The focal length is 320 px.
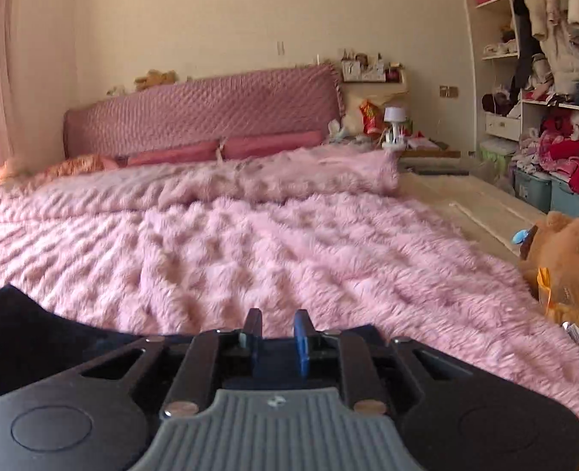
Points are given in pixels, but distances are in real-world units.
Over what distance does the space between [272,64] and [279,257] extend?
82.73 inches

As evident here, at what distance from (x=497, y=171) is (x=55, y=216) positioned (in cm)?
273.7

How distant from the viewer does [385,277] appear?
38.2 cm

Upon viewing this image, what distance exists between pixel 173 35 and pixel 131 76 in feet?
1.56

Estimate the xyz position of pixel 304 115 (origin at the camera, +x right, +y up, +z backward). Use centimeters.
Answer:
(9.8, 78.0, -198.7)

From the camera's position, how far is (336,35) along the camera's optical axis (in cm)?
204.3

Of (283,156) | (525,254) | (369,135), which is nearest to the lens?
(525,254)

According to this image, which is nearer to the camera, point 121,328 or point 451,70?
point 121,328

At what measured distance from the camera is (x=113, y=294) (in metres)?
0.42

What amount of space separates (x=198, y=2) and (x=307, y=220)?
2.29 metres

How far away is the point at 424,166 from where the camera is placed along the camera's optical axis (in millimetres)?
1355

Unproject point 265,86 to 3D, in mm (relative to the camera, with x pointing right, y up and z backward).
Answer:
(-149, 985, -1955)

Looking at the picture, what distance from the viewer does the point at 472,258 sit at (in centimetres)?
42.8

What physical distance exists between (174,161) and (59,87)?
133.7cm

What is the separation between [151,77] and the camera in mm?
2066

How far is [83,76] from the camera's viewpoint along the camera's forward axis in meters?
2.06

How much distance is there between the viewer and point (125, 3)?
185.3cm

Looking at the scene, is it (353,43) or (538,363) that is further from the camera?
(353,43)

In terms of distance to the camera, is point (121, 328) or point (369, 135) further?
point (369, 135)

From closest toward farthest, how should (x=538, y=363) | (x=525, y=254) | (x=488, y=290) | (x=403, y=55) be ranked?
(x=538, y=363), (x=488, y=290), (x=525, y=254), (x=403, y=55)

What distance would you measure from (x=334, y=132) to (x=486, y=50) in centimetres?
162.6

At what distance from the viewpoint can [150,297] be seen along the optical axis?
40.2cm

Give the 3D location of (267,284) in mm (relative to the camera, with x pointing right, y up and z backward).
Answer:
(-30, -65, -427)
